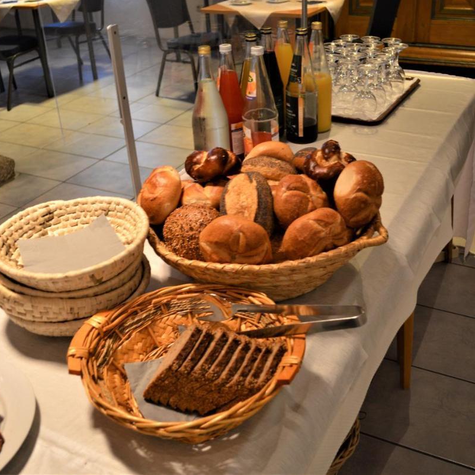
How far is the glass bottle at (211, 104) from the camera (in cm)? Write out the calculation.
Edge pixels: (203, 46), (212, 149)
Actual size ≈ 23.2 cm
Size in pixels = sqrt((212 - 203)^2 + (149 - 46)^2) = 103 px
Focal length ≈ 600 px
Depth = focal length * actual size / size in pixels = 600 * 23.2 / 103 = 135.1 cm
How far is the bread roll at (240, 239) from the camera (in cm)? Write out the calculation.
Edge pixels: (198, 240), (270, 240)
Actual size ≈ 10.4 cm
Size in pixels = 270 - 198 = 72 px
Depth = focal length * actual size / size in pixels = 600 * 10.4 / 72 = 86.7 cm
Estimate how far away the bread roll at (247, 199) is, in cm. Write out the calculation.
Edge pixels: (236, 174), (270, 235)
Actual size ≈ 11.0 cm
Size in pixels = sqrt((270 - 236)^2 + (235 - 174)^2) = 70 px
Depth = focal length * actual size / size in pixels = 600 * 11.0 / 70 = 94.3 cm
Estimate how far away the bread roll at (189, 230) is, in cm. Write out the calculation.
Edge pixels: (198, 204), (178, 256)
Actual size ≈ 8.7 cm
Size in pixels = sqrt((198 - 178)^2 + (256 - 204)^2) = 56 px
Depth = focal length * actual size / size in pixels = 600 * 8.7 / 56 = 93.2 cm
